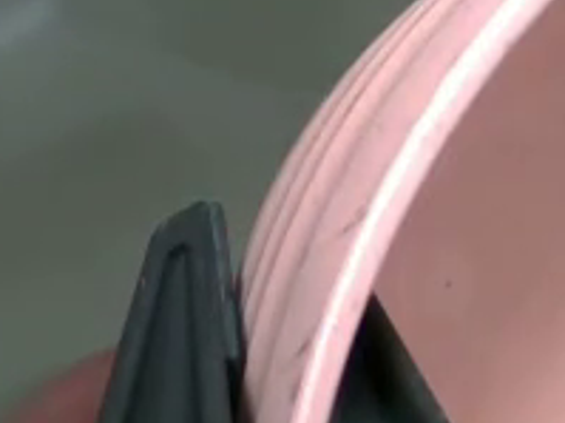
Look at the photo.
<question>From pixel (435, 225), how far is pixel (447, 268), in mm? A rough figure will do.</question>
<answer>9 millimetres.</answer>
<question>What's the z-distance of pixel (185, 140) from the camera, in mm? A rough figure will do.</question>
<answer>481 millimetres.</answer>
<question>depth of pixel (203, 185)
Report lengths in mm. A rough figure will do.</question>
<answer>474 millimetres.</answer>
